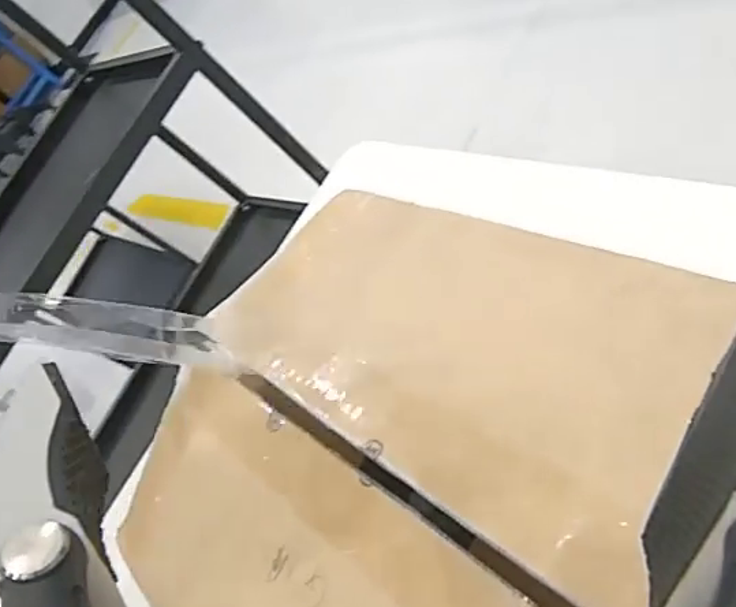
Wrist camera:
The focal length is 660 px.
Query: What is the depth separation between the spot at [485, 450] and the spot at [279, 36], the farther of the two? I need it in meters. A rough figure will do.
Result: 2.5 meters
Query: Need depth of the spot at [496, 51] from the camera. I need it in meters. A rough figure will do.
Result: 1.7 meters
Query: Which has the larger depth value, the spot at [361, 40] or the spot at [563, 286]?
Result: the spot at [361, 40]
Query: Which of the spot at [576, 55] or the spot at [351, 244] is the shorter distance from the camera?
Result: the spot at [351, 244]
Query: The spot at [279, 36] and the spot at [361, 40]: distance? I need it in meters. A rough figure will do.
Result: 0.6 meters
